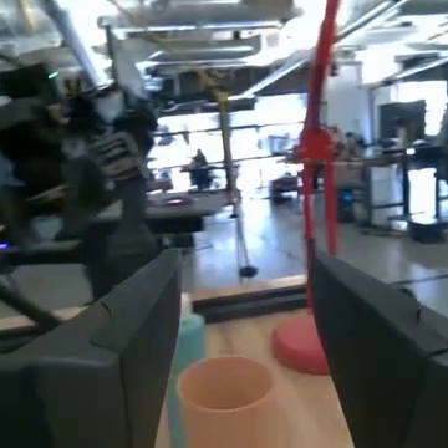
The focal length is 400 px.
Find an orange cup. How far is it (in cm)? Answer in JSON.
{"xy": [224, 386], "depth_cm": 33.0}
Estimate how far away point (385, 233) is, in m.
4.53
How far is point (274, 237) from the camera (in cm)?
474.8
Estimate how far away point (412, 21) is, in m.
4.91
